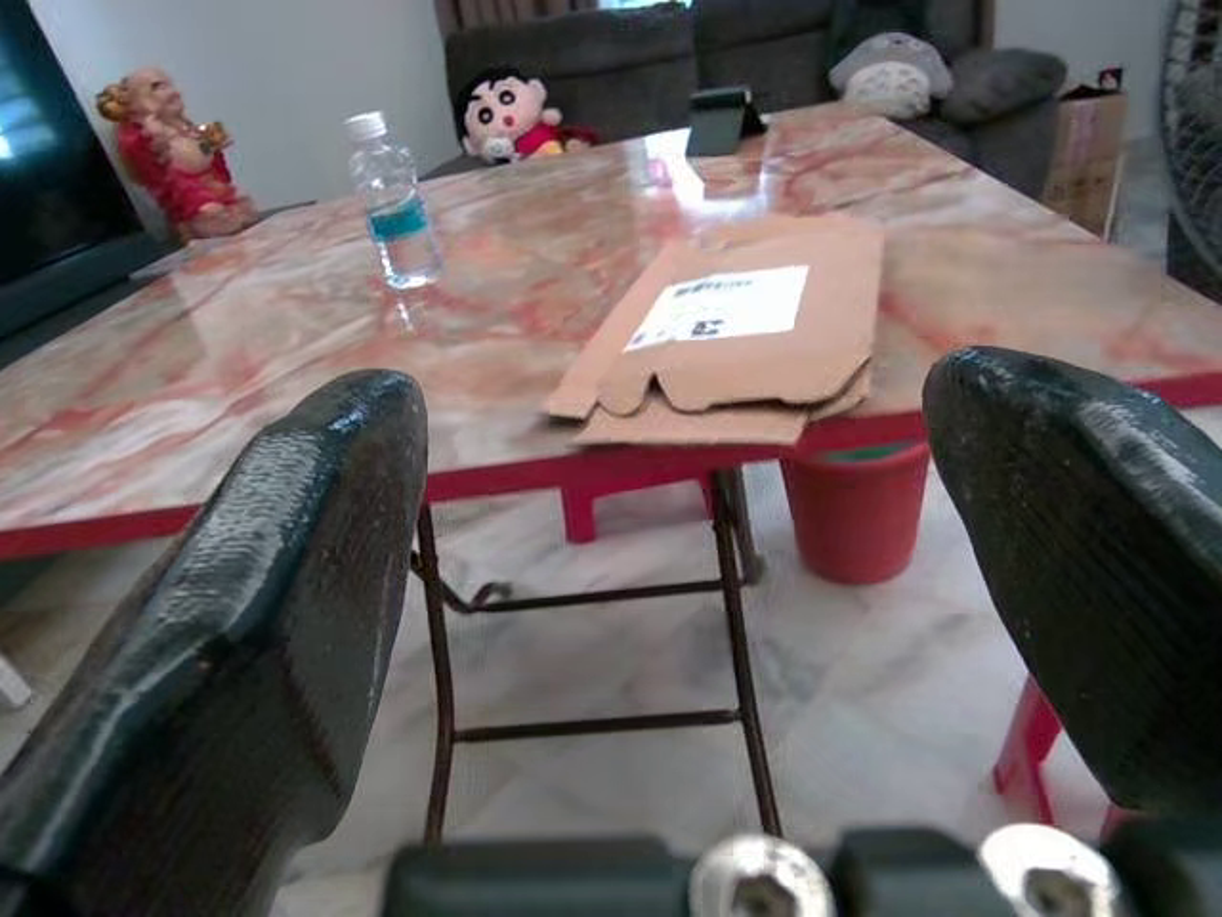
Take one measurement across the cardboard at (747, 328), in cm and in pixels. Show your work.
True span ~ 15.2 cm
Edges: (600, 328), (873, 328)
Span in pixels = 873 - 600 = 273 px
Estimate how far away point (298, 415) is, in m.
0.077
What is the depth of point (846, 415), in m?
0.318
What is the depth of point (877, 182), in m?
0.635
